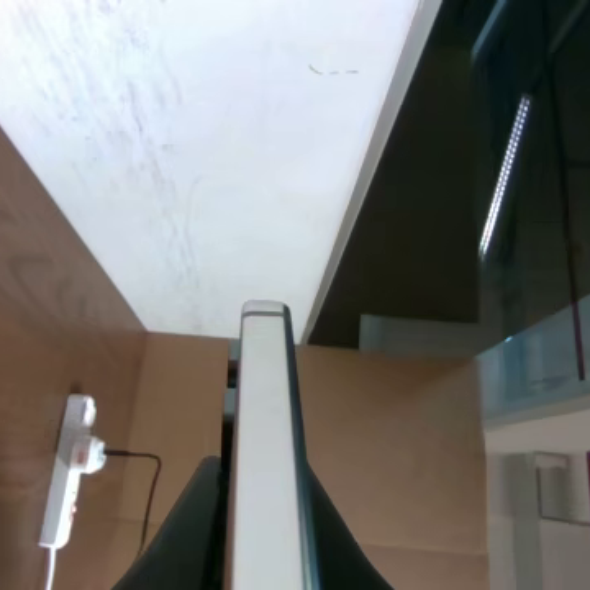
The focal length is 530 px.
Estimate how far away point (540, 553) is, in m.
2.949
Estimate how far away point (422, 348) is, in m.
1.205
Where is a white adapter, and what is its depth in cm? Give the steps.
Location: (81, 448)
Endpoints: (61, 545), (92, 398)
Apparent size = √((92 − 61)² + (545 − 398)²) = 150 px
Real size ≈ 20.2 cm
Depth = focal length × real size / apparent size = 530 × 20.2 / 150 = 71.4 cm
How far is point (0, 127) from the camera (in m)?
0.512
